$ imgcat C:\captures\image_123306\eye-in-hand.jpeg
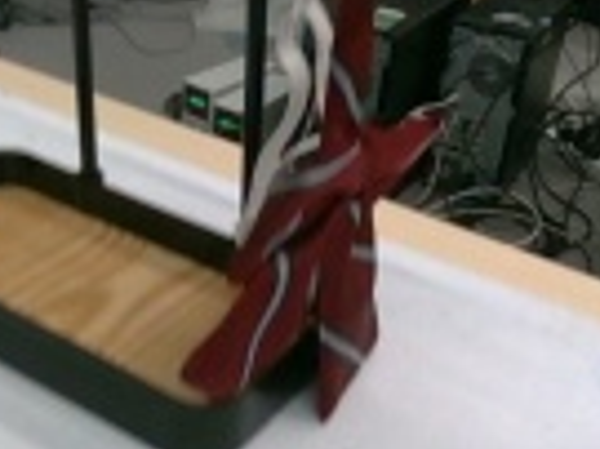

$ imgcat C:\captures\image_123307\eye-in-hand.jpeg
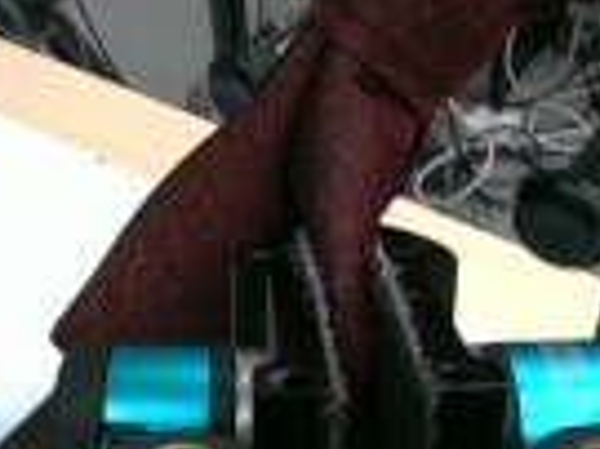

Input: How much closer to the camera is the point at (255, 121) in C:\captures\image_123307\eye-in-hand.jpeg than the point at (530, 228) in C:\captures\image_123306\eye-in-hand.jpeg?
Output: 168.8 centimetres
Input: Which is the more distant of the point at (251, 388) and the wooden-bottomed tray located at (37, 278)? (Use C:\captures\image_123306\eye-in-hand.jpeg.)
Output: The wooden-bottomed tray located at (37, 278)
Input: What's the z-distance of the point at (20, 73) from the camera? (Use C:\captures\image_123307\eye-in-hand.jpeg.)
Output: 50.5 centimetres
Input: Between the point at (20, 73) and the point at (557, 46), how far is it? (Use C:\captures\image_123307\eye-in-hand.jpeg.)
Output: 128.5 centimetres
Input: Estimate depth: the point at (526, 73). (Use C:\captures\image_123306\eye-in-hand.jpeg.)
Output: 177.9 centimetres
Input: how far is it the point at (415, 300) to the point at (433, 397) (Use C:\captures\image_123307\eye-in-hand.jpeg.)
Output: 1.5 centimetres
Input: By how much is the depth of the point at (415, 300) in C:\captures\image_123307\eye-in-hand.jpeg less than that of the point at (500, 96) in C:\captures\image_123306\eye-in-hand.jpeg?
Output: 167.7 centimetres
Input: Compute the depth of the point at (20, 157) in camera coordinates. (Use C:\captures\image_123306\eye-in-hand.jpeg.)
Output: 46.2 centimetres
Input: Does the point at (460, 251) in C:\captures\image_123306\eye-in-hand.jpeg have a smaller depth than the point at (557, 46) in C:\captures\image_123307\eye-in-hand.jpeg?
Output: Yes
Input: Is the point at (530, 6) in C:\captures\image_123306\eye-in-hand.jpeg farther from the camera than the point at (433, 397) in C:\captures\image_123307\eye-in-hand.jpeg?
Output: Yes
